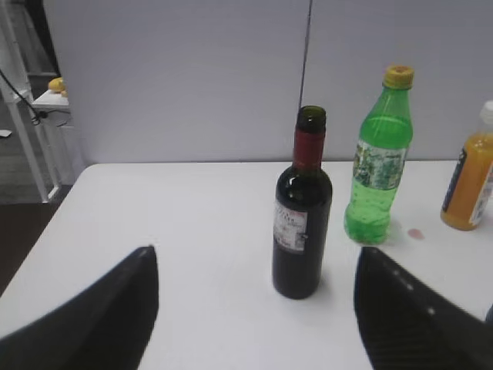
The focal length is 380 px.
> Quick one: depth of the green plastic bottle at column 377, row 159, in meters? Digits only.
0.454
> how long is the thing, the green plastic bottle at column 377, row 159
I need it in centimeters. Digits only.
24.0
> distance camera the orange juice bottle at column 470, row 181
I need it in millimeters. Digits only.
527
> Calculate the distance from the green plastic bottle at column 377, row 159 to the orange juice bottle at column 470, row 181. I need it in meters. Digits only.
0.170
